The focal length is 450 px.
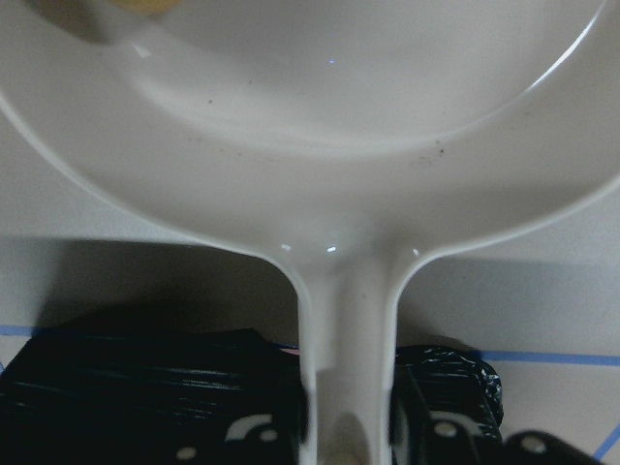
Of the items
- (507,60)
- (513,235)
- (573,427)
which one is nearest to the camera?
(513,235)

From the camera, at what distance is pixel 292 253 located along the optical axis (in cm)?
13.2

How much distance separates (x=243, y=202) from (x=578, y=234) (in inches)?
7.53

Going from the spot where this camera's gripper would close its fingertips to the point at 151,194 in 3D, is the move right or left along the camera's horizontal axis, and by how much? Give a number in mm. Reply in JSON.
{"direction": "left", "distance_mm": 62}

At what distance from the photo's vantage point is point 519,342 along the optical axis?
0.29m

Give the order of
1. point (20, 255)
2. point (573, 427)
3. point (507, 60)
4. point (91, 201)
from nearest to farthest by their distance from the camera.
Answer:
point (507, 60), point (91, 201), point (20, 255), point (573, 427)

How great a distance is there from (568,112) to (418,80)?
53 mm

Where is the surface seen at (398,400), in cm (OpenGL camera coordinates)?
(2.6, -5.0, -13.5)

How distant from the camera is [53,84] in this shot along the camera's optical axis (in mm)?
138

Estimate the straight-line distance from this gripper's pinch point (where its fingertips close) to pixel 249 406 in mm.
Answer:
109

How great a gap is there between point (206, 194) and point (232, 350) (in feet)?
0.50

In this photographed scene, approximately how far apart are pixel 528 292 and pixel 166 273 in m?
0.21

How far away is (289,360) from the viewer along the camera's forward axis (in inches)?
11.10

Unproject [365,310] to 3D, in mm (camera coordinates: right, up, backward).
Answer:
(16, -22, -132)

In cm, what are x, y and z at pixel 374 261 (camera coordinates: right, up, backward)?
(1.9, -0.8, -13.2)

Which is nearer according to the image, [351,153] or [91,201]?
[351,153]

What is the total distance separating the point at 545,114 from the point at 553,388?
23.5 cm

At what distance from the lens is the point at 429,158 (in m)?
0.16

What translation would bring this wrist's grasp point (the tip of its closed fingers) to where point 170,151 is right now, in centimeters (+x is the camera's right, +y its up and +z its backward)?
(-6.3, 8.8, -0.2)

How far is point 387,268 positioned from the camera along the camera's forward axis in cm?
13.1

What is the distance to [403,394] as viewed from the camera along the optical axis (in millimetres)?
136

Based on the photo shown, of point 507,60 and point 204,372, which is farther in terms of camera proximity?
point 204,372

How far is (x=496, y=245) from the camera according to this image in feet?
0.81

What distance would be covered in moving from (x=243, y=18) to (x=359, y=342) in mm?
120

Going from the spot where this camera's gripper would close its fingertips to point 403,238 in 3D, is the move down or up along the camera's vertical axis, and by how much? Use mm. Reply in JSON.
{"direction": "up", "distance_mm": 56}

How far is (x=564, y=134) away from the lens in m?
0.15

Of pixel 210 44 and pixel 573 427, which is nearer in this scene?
pixel 210 44
